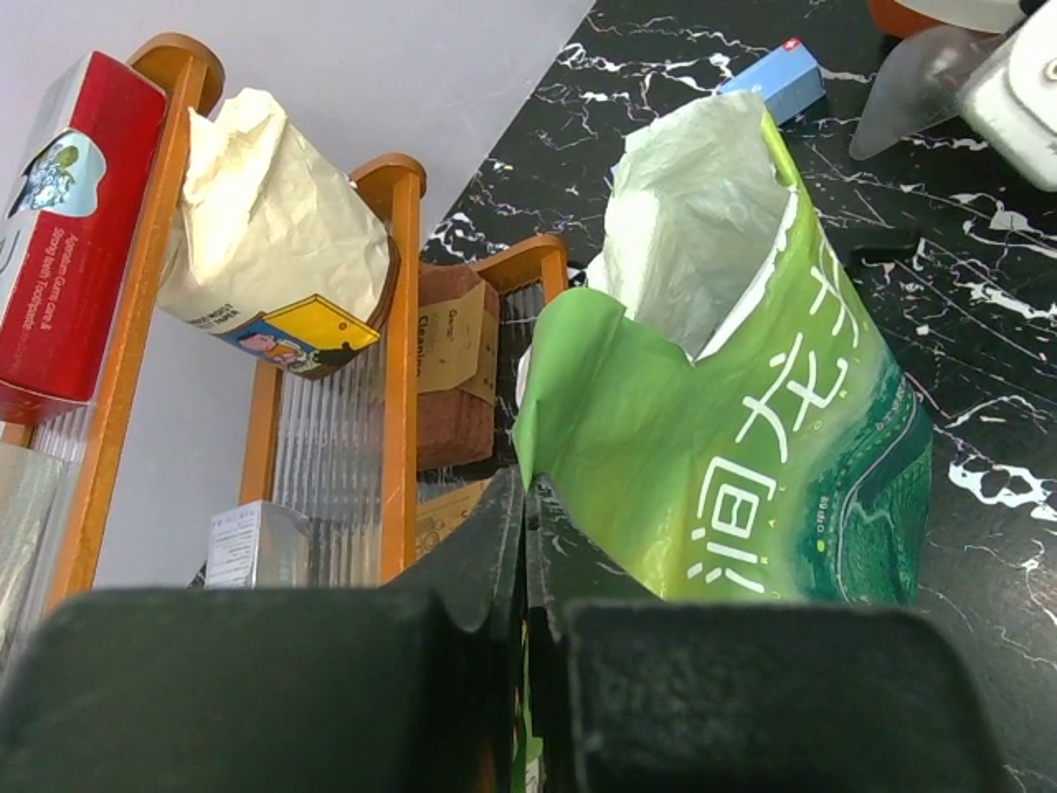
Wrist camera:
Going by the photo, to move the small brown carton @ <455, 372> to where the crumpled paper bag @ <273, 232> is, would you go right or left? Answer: Left
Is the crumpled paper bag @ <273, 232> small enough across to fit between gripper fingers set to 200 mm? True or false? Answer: True
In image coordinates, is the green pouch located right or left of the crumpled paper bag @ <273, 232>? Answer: Right
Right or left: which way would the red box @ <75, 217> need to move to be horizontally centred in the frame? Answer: Right
